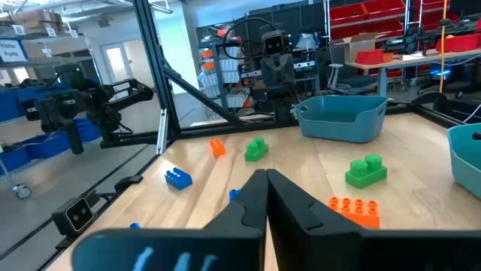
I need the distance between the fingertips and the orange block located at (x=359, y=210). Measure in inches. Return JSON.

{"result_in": 10.4}

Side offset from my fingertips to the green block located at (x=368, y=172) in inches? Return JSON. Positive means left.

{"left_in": -7.7}

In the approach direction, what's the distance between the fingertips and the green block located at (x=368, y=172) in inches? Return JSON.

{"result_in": 10.1}

